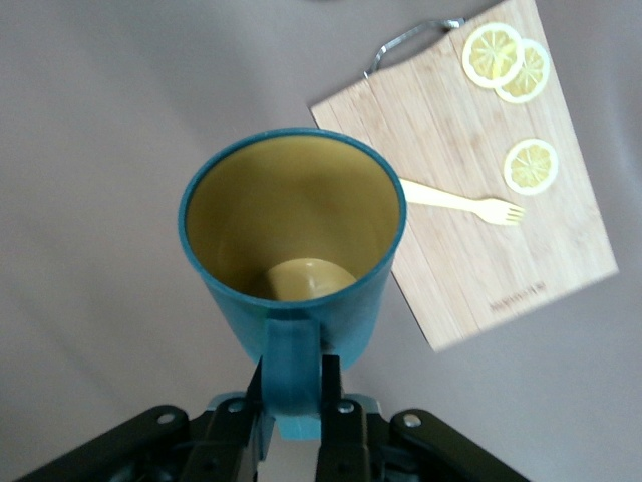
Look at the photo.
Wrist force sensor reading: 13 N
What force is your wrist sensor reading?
13 N
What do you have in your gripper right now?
I'm gripping the handle of a blue mug.
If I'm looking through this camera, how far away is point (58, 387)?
524 mm, roughly.
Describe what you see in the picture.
A black gripper is at the handle of a blue mug with a yellowish inside, next to a wooden board with lemon slices and a light-coloured fork on a grey surface.
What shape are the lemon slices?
The lemon slices are round.
